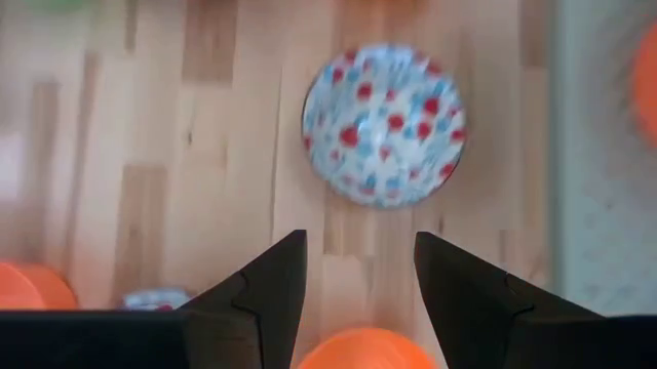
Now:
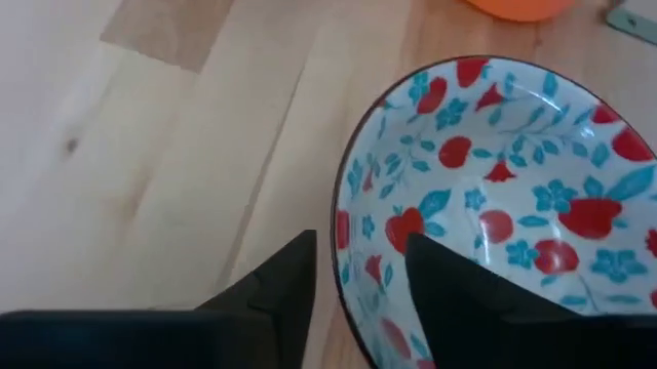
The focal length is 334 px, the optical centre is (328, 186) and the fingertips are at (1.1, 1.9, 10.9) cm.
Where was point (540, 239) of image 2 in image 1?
[416, 122]
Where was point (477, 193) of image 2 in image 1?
[382, 107]
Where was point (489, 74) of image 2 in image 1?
[361, 55]
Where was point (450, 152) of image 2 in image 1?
[362, 91]
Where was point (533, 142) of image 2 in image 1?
[399, 77]
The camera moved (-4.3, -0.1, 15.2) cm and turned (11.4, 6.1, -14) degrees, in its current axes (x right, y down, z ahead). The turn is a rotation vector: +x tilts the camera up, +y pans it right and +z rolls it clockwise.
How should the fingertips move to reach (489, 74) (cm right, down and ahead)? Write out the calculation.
Match in image 1: (361, 55)
Lens distortion: small
Corrected for the turn = (361, 55) rotated by (-11.4, -6.1, 14) degrees = (346, 134)
Parallax in x = 346 − 489 = -143 px
Pixels from centre = 346 − 328 = 18 px
Depth = (focal length × move right − pixels from centre × move ahead) / parallax = (334 × (-4.3) − 18 × 15.2) / (-143) = (-1436.2 − 273.6) / (-143) = -1709.8 / (-143) = 12.0 cm
Right of the camera = (x − centre x) × depth / focal length = (489 − 328) × 12.0 / 334 = 5.8 cm
Down from the camera = (y − centre y) × depth / focal length = (74 − 186) × 12.0 / 334 = -4.0 cm
From the fingertips = (right, down, depth) − fingertips = (5.8, -4.0, 12.0) − (1.1, 1.9, 10.9) = (4.7, -5.9, 1.1) cm
Is that point where the fingertips would close? no
